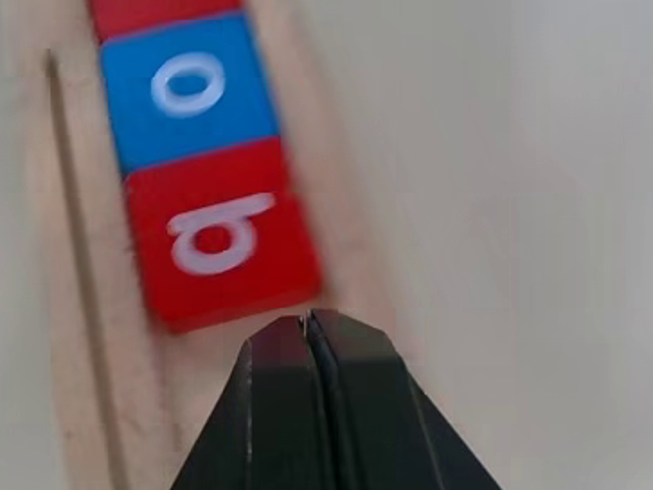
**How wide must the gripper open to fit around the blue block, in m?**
The blue block is roughly 0.029 meters across.

